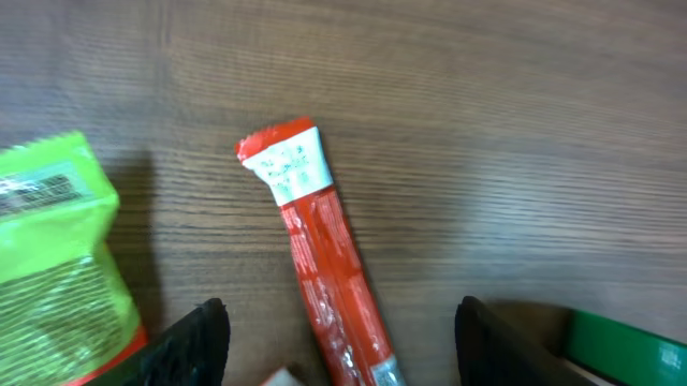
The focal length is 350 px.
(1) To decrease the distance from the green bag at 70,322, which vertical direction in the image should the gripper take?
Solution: down
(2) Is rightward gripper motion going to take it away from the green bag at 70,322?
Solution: Yes.
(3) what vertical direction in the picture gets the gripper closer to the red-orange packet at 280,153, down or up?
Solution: up
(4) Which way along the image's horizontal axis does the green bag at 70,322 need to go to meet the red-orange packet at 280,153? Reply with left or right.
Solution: right
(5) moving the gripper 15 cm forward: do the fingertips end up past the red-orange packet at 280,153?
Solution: Yes.
